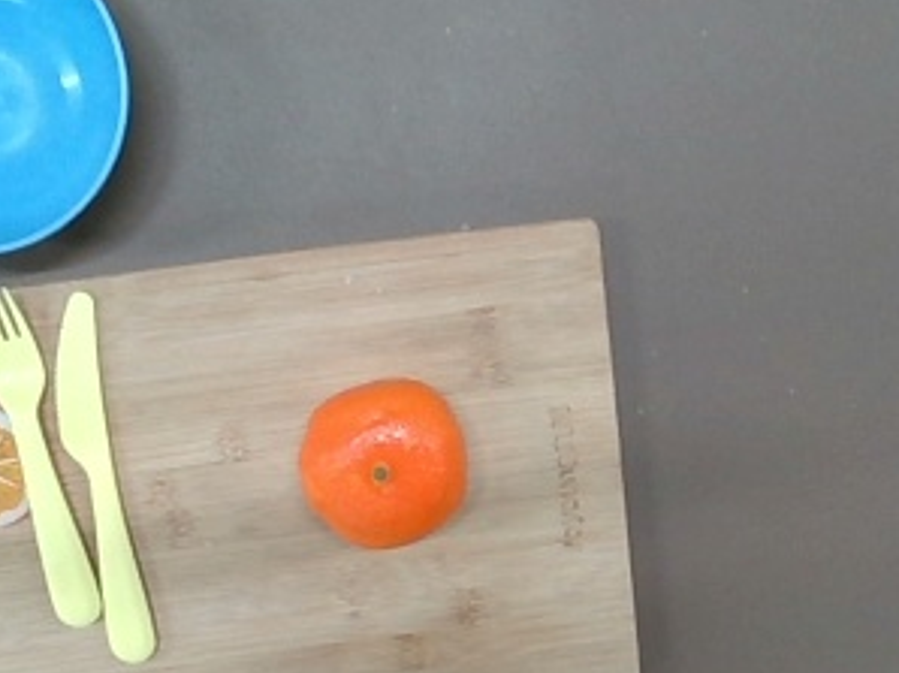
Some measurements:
The physical width of the orange at pixel (381, 454) comes out to 2.7 inches.
Relative to the camera, the orange at pixel (381, 454) sits at a depth of 19.2 inches.
From the lens, the cutting board is about 22.0 inches away.
